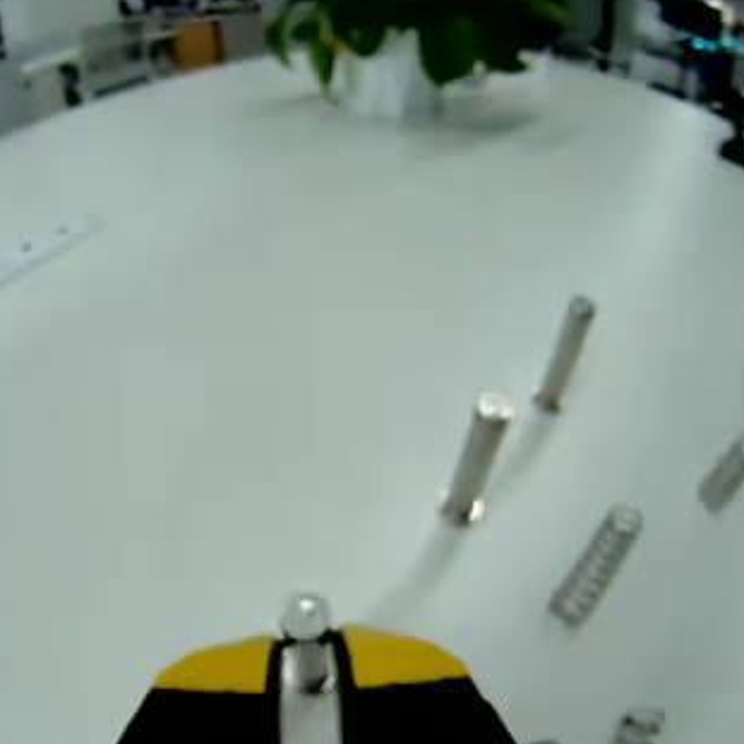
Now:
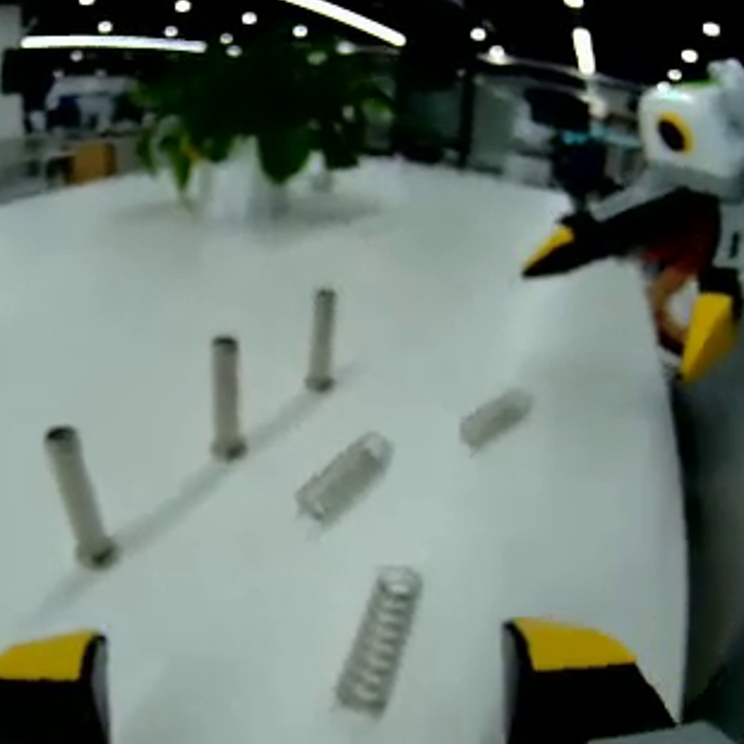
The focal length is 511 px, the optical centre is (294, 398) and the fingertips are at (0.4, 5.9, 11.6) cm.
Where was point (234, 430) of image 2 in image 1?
[472, 497]
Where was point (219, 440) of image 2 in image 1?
[453, 502]
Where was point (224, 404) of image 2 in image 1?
[470, 475]
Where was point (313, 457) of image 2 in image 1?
[547, 519]
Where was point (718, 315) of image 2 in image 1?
out of view
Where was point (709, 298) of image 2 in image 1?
out of view
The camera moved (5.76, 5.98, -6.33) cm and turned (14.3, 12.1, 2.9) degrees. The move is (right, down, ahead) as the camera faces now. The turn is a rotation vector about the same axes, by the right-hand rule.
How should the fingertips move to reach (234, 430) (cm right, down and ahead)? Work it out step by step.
In image 1: (472, 497)
Lens distortion: small
With the camera's turn undone = (472, 497) rotated by (-14.3, -12.1, -2.9) degrees = (375, 623)
Disparity in y = 623 − 430 = 193 px
Pixels from centre = 623 − 398 = 225 px
Depth = (focal length × move down − pixels from centre × move ahead) ÷ disparity = (511 × 5.98 − 225 × (-6.33)) ÷ 193 = (3055.78 − (-1424.25)) ÷ 193 = 4480.03 ÷ 193 = 23.2 cm
Right of the camera = (x − centre x) × depth ÷ focal length = (234 − 294) × 23.2 ÷ 511 = -2.7 cm
Down from the camera = (y − centre y) × depth ÷ focal length = (430 − 398) × 23.2 ÷ 511 = 1.5 cm
From the fingertips = (right, down, depth) − fingertips = (-2.7, 1.5, 23.2) − (0.4, 5.9, 11.6) = (-3.1, -4.4, 11.6) cm
Between the fingers? no
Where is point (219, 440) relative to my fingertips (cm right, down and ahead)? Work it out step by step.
In image 1: (453, 502)
Lens distortion: small
With the camera's turn undone = (453, 502) rotated by (-14.3, -12.1, -2.9) degrees = (357, 631)
Disparity in y = 631 − 440 = 191 px
Pixels from centre = 631 − 398 = 233 px
Depth = (focal length × move down − pixels from centre × move ahead) ÷ disparity = (511 × 5.98 − 233 × (-6.33)) ÷ 191 = (3055.78 − (-1474.89)) ÷ 191 = 4530.67 ÷ 191 = 23.7 cm
Right of the camera = (x − centre x) × depth ÷ focal length = (219 − 294) × 23.7 ÷ 511 = -3.5 cm
Down from the camera = (y − centre y) × depth ÷ focal length = (440 − 398) × 23.7 ÷ 511 = 1.9 cm
From the fingertips = (right, down, depth) − fingertips = (-3.5, 1.9, 23.7) − (0.4, 5.9, 11.6) = (-3.9, -4.0, 12.1) cm
Between the fingers? no
